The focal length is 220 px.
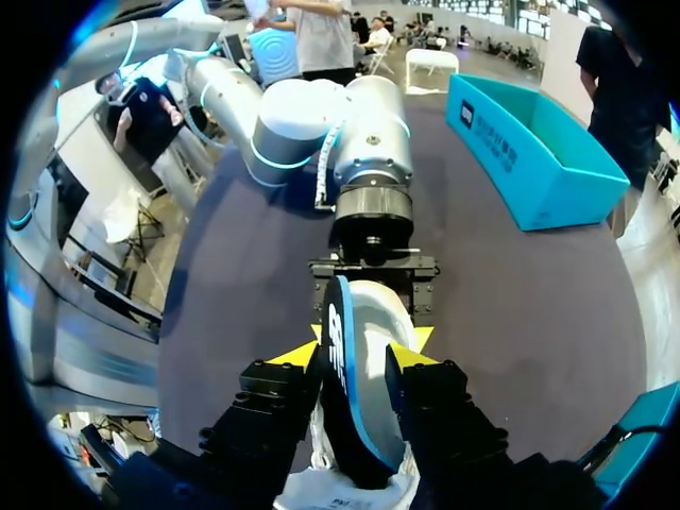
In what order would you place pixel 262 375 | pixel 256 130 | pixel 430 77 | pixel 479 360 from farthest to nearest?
pixel 430 77, pixel 256 130, pixel 479 360, pixel 262 375

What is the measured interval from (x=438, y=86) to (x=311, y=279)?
3.592 meters

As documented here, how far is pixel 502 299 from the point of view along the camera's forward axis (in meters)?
0.243

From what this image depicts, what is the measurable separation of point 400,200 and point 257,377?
0.152 metres

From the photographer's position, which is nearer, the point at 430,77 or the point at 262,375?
the point at 262,375

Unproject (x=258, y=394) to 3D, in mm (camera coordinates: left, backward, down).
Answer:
(38, -72, 53)

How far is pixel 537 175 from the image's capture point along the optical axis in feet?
0.707

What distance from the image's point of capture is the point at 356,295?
0.496ft

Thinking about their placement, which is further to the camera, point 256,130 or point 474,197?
point 474,197

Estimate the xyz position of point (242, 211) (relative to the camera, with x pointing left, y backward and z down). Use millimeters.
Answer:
(215, -384, -95)

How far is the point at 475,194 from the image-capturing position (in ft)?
1.083

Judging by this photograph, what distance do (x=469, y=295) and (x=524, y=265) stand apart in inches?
4.34

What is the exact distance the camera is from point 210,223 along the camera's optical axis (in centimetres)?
38.7

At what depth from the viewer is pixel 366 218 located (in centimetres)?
16.3

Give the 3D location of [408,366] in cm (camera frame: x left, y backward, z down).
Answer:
(-2.4, -9.1, 4.7)

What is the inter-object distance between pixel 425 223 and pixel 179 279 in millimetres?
452

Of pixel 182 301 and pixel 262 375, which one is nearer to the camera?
pixel 262 375

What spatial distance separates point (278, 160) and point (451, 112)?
16.79 inches

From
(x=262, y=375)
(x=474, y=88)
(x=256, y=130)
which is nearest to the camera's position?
(x=262, y=375)

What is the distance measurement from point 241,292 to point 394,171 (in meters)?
0.266

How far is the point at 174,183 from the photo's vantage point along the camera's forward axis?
111.5 centimetres

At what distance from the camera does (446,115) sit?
443 millimetres

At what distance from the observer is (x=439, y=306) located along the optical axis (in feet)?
0.834
